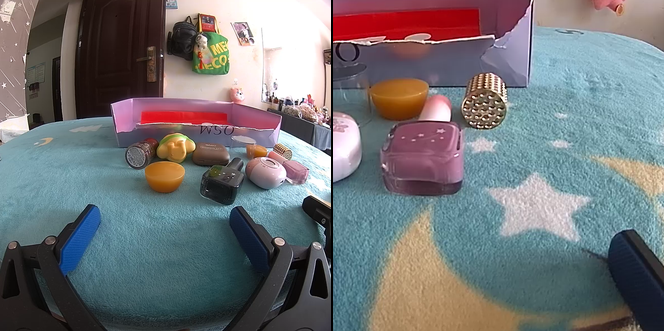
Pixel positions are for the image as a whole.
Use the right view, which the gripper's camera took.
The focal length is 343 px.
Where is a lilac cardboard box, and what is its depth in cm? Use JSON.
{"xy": [510, 51], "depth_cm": 23.6}
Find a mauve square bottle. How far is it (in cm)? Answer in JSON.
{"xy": [422, 158], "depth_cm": 13.6}
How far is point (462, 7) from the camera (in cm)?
41.8
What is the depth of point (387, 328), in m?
0.084
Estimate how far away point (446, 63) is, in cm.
23.8
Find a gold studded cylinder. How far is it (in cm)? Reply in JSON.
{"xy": [485, 101], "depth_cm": 18.8}
